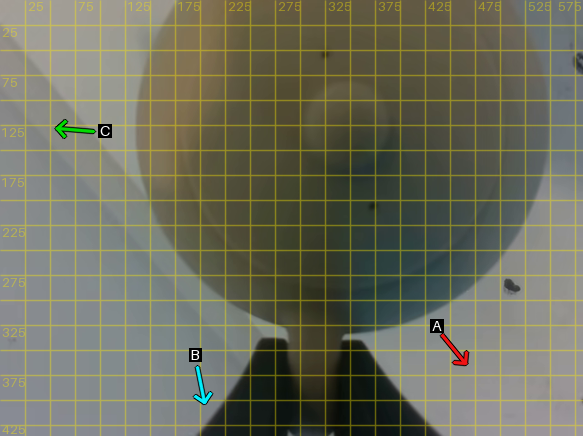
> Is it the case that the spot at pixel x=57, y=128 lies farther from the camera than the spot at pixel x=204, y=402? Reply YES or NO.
NO
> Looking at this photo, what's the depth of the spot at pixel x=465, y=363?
11.1 inches
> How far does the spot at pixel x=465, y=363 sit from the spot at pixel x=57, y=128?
10.0 inches
